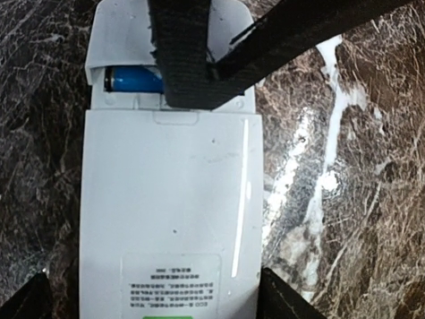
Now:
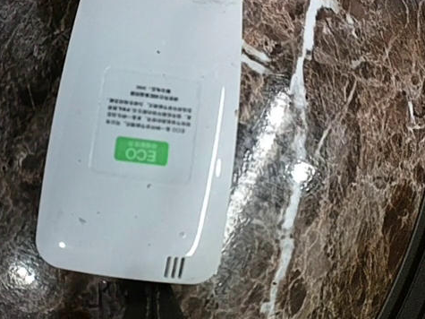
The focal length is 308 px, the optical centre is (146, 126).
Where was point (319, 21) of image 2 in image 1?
[344, 126]
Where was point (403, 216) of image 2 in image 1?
[415, 310]
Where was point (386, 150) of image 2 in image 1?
[403, 253]
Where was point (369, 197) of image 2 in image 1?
[380, 303]
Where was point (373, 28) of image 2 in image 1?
[403, 116]
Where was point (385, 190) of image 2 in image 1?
[398, 292]
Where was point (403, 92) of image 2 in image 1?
out of view
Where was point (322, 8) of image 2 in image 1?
[348, 107]
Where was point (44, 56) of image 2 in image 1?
[47, 201]
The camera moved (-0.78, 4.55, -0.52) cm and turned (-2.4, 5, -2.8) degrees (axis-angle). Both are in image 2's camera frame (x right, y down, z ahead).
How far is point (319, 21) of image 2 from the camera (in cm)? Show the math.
Same point in image 1: (344, 126)
Lens distortion: too large to triangulate
Estimated depth: about 11.6 cm
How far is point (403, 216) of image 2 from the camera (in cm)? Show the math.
Same point in image 1: (415, 310)
Lens distortion: too large to triangulate
Estimated depth: about 10.6 cm
